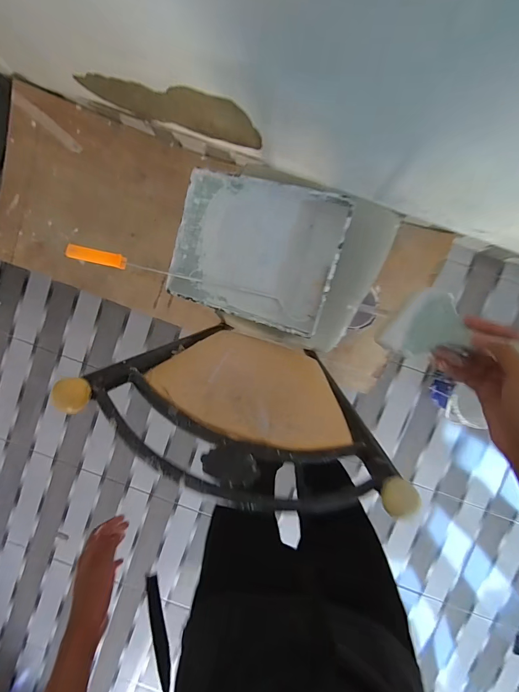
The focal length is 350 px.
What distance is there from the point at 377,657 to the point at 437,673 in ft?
5.029

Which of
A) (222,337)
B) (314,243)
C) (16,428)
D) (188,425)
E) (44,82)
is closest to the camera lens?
(188,425)

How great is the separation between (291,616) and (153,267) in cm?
118.9

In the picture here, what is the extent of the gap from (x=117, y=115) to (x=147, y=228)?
1.349 feet

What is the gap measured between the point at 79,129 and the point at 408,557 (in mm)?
2071

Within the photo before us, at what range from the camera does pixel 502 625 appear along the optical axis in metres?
1.455

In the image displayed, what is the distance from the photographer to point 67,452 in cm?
143.0

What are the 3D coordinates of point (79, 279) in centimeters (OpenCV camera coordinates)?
(-70.4, -26.0, 136.7)

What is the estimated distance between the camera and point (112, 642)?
4.933ft

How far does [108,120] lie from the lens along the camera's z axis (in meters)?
1.281

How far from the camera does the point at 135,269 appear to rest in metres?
1.307

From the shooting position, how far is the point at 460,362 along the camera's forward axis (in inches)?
15.69

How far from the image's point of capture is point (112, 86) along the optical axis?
1086 mm

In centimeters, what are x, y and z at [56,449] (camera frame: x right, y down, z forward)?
(-83.3, 42.4, 143.0)

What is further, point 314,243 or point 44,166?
point 44,166

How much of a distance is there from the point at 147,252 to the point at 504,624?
6.895 feet

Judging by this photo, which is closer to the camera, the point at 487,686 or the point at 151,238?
the point at 151,238

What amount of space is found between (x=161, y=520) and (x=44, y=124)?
1.569 m

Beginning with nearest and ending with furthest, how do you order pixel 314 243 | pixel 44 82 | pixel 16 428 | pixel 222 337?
pixel 222 337, pixel 314 243, pixel 44 82, pixel 16 428

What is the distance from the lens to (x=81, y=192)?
4.348 ft

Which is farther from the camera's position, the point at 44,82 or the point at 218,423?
the point at 44,82

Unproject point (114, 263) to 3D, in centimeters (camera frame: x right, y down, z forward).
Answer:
(-33.4, -19.0, 80.5)

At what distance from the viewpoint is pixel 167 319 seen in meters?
1.329
